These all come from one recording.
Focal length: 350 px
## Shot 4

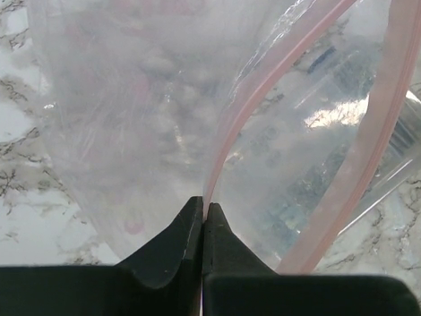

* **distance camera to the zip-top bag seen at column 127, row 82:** 0.39 m.
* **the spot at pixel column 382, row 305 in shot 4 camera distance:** 0.03 m.
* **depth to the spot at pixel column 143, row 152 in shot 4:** 0.39 m.
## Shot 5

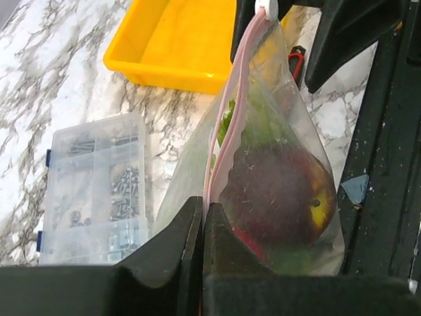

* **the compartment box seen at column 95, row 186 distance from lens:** 0.49 m.
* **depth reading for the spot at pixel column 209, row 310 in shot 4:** 0.03 m.
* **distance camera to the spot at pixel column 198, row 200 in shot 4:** 0.14 m.
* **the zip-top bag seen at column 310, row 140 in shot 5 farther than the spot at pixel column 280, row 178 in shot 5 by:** 0.03 m.
